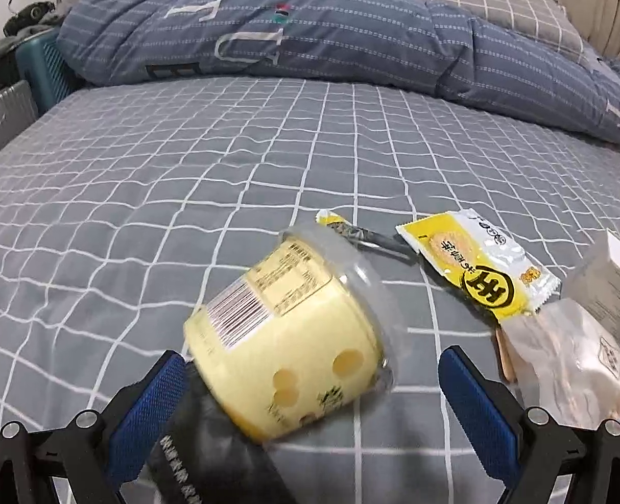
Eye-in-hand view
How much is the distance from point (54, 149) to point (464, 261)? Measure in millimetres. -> 614
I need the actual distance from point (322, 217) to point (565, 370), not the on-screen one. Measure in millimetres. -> 192
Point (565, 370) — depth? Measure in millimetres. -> 123
